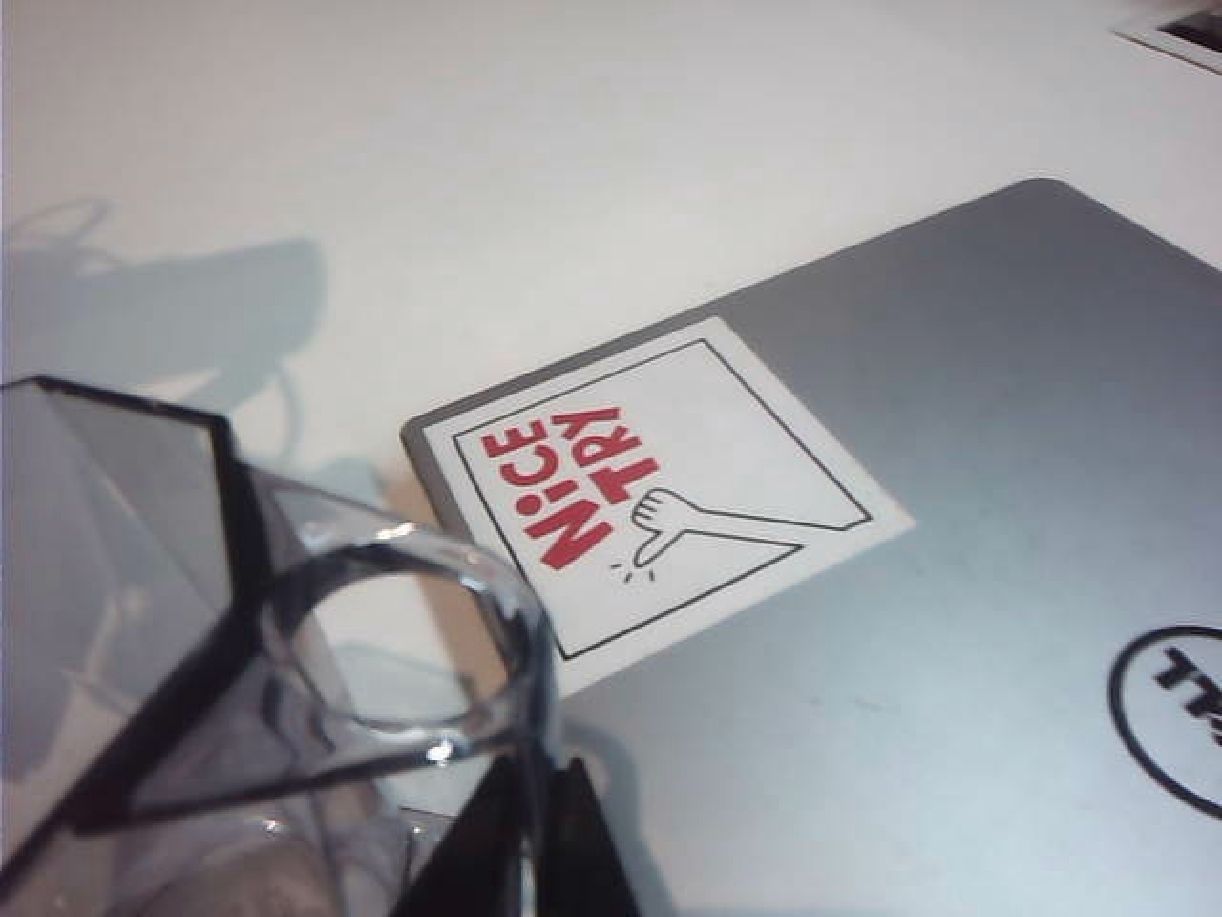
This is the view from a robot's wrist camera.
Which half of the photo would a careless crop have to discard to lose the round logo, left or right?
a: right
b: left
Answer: a
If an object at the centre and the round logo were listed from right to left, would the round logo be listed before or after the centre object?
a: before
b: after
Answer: a
